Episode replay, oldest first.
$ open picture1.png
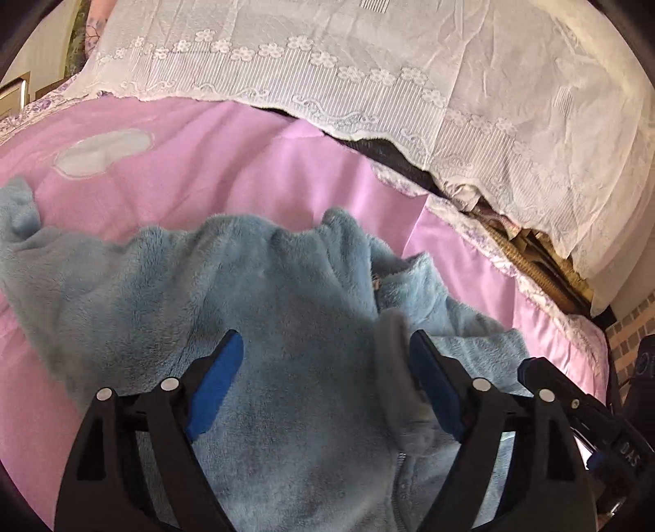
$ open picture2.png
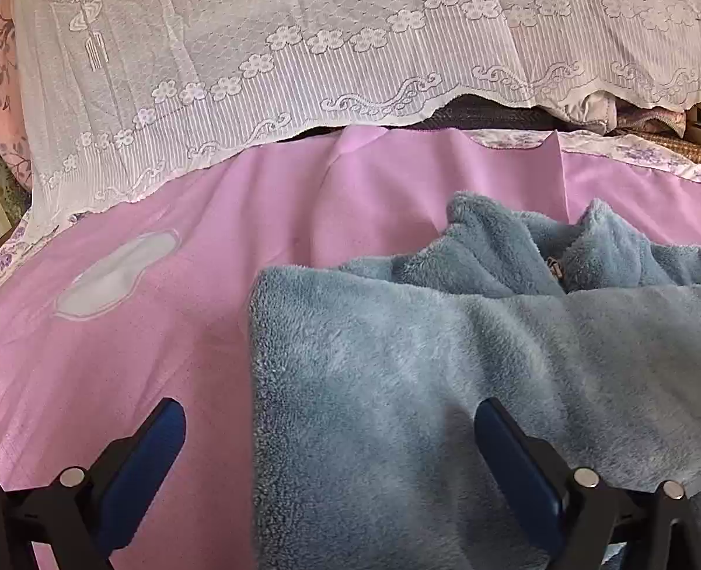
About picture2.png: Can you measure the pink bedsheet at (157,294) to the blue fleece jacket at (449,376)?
226 millimeters
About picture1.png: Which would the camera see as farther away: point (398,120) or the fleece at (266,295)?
Point (398,120)
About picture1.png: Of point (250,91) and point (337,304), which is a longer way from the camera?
Point (250,91)
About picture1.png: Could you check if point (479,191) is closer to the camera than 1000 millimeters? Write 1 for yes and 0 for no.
1
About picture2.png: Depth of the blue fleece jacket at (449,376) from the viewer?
126 millimeters
